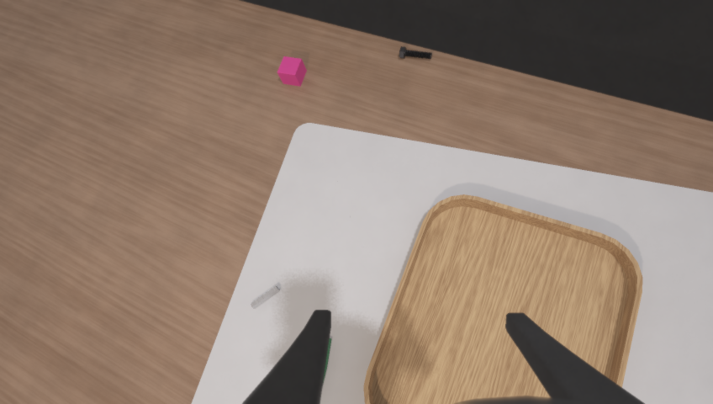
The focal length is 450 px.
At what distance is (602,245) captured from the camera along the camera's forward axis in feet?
1.350

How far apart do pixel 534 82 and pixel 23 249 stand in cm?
62.3

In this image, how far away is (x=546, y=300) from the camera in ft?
1.341

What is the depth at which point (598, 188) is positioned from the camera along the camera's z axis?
1.445 feet

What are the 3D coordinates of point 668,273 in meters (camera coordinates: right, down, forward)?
(0.278, 0.064, 0.402)

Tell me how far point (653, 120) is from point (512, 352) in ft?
0.904

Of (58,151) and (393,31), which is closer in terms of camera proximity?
(58,151)

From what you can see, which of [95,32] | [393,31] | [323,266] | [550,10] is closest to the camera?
[323,266]

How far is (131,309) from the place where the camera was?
19.02 inches

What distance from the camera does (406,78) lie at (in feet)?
1.733

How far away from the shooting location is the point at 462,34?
2.730 ft

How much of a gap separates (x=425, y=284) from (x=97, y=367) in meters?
0.348

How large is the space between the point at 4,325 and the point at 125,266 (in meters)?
0.151

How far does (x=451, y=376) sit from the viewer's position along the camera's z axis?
1.312 feet

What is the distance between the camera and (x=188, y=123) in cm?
56.2

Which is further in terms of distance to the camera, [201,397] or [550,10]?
[550,10]

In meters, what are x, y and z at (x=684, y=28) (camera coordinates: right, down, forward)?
(0.456, -0.241, 0.626)
